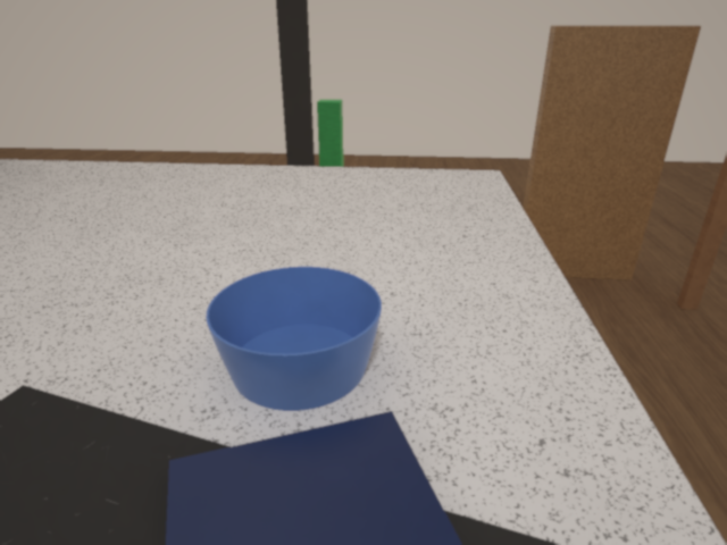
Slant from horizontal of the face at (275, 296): 78°
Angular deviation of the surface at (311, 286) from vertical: 11°
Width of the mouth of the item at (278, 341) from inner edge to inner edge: 4 inches
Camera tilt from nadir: 63°
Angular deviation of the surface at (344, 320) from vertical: 13°
